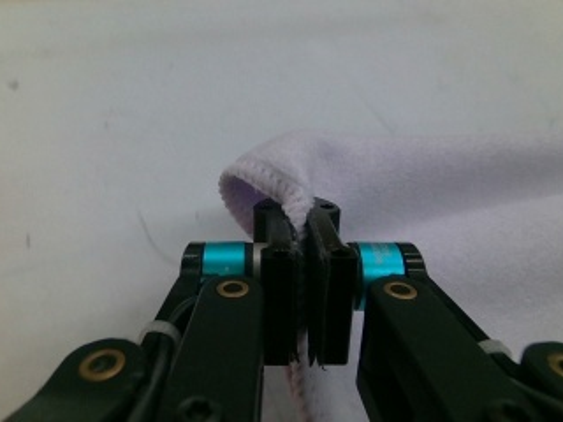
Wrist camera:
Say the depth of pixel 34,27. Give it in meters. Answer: 0.224
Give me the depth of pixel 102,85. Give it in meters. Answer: 0.203
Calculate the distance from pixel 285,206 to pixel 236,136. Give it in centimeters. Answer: 10.2
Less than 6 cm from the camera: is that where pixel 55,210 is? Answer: No.
